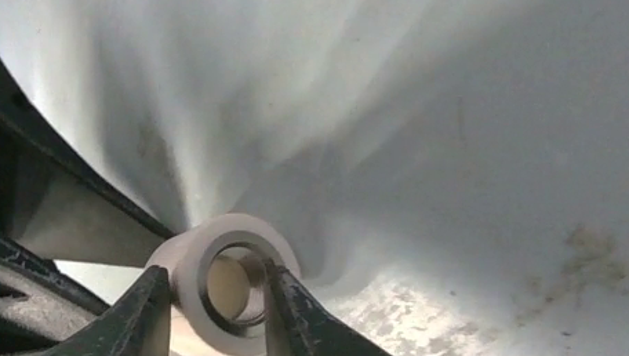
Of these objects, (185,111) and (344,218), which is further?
(185,111)

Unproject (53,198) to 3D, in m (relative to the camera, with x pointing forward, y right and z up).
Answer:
(0.207, -0.096, -0.007)

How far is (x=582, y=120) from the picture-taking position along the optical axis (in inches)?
4.08

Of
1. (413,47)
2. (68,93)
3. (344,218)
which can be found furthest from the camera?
(68,93)

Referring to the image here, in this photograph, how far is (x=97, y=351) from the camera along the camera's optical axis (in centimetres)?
8.5

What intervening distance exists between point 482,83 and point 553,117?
0.014m

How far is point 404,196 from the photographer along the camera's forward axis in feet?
0.437

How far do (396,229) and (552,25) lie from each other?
5.3cm

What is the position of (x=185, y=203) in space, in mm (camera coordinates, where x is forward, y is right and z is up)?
(202, -45, -9)

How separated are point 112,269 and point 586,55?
0.224 metres

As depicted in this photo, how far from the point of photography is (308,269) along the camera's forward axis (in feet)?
0.537

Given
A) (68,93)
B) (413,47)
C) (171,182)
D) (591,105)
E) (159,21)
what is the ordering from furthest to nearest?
(68,93)
(171,182)
(159,21)
(413,47)
(591,105)

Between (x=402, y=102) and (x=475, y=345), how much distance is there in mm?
53

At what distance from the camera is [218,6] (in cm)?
16.3

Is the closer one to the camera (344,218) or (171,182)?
(344,218)

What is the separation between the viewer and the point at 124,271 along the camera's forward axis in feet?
0.848

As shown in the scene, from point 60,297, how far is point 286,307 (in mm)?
83

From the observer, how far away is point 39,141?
0.198m

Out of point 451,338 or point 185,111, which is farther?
point 185,111

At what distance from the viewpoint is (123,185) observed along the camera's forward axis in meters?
0.235

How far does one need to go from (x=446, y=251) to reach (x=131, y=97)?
0.132m

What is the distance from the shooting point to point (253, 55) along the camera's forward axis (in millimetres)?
157

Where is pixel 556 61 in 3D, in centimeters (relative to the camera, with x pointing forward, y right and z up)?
(10.4, 3.8, 1.9)
